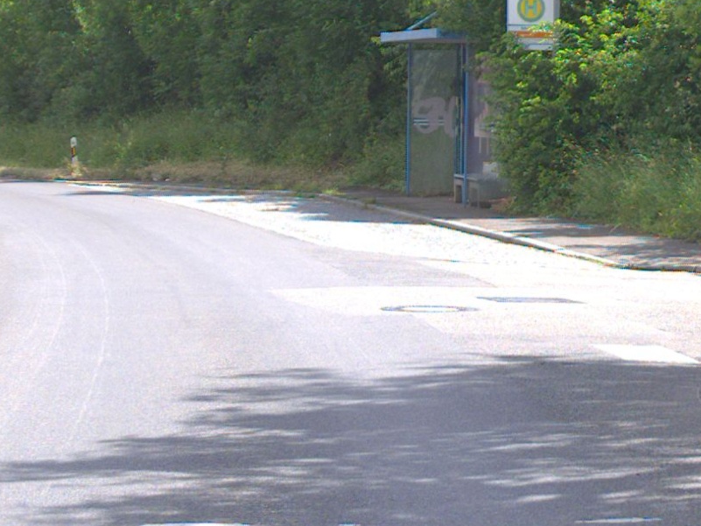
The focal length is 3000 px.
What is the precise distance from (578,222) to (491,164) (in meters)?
10.8

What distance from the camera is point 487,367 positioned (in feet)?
58.8

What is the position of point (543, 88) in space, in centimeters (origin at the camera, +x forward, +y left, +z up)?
(4539, -293, 262)

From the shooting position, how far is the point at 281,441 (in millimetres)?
13877

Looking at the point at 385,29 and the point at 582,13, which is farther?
the point at 385,29

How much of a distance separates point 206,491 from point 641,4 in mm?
34601

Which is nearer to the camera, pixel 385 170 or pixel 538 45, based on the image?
pixel 538 45

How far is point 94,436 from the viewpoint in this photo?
14483 mm

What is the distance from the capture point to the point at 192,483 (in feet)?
40.2

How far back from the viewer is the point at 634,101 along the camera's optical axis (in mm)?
44513

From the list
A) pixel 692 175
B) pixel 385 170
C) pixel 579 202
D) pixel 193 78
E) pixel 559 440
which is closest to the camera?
pixel 559 440

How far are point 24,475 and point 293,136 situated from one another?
182 ft

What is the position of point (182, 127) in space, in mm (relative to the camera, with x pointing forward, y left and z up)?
(75163, 4197, 3366)

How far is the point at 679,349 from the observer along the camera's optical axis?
19882 millimetres

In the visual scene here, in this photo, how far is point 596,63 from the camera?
44.9 m

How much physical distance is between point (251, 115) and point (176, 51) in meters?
5.21

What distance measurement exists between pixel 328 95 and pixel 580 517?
56.3 metres

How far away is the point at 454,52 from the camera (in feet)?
174

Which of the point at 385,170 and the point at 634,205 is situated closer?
the point at 634,205

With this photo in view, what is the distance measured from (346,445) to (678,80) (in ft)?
98.9

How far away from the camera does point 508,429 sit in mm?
14351

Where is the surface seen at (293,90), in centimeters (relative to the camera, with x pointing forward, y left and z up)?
(6775, 129, 387)

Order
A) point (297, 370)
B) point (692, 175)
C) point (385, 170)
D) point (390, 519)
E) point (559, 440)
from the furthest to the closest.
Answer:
point (385, 170) > point (692, 175) > point (297, 370) > point (559, 440) > point (390, 519)
